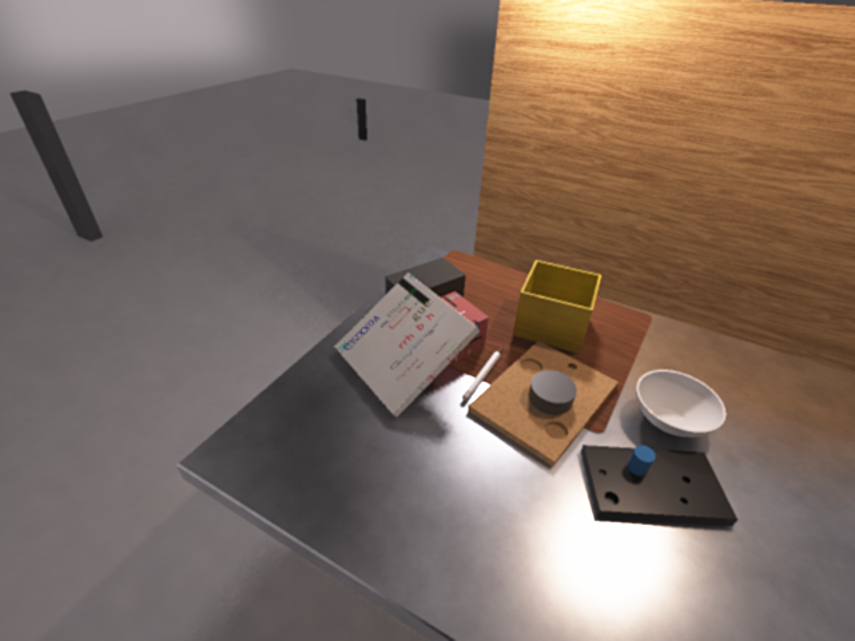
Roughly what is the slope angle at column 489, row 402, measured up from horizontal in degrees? about 0°
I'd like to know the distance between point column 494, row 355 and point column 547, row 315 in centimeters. about 8.9 centimeters
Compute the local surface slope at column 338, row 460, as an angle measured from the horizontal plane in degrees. about 0°
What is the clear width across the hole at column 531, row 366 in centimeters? about 2.9 centimeters
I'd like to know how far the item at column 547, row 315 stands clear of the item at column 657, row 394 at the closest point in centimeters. about 9.2 centimeters
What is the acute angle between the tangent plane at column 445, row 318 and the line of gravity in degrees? about 58°
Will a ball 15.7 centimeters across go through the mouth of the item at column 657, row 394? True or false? false
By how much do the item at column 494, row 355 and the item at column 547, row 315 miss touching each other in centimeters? about 3.4 centimeters
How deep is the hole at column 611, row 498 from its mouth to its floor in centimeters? about 0.8 centimeters
